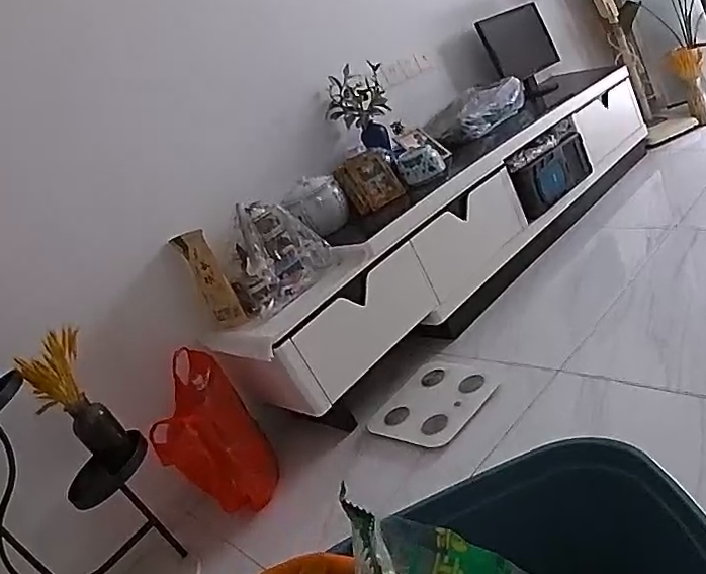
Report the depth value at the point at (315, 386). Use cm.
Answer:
I'd estimate 145.0 centimeters.
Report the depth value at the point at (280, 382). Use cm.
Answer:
I'd estimate 145.2 centimeters.
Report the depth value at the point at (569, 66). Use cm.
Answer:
I'd estimate 254.9 centimeters.
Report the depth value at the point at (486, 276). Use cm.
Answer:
I'd estimate 177.0 centimeters.
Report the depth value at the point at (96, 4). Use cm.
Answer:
I'd estimate 145.0 centimeters.
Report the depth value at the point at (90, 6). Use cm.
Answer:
I'd estimate 144.3 centimeters.
